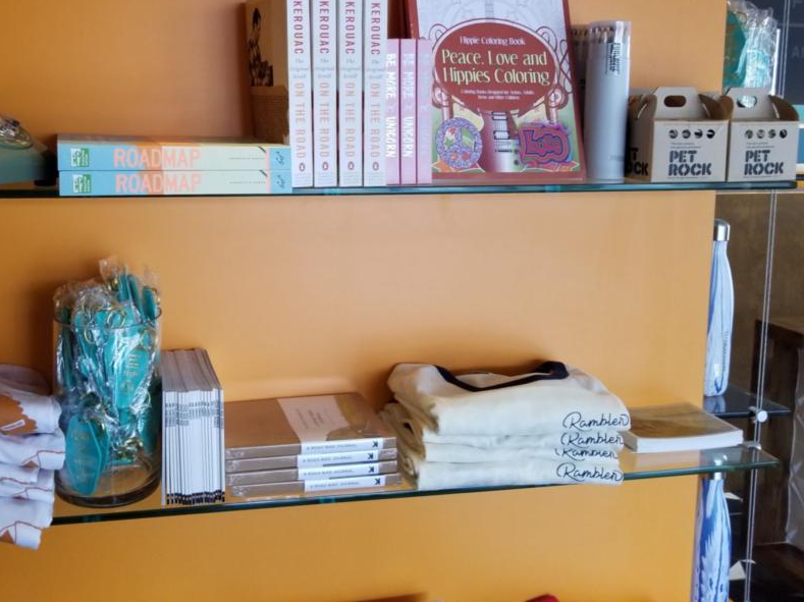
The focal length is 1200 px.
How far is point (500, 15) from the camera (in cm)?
155.9
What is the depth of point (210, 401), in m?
1.397
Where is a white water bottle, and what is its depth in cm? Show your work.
Pixel: (718, 315)
Opposite edges: (716, 394), (722, 220)
Size in pixels = sqrt((722 - 716)**2 + (394 - 220)**2) = 174 px
Real size ~ 25.0 cm
Depth = focal length * real size / size in pixels = 1200 * 25.0 / 174 = 172.4 cm
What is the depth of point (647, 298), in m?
1.701
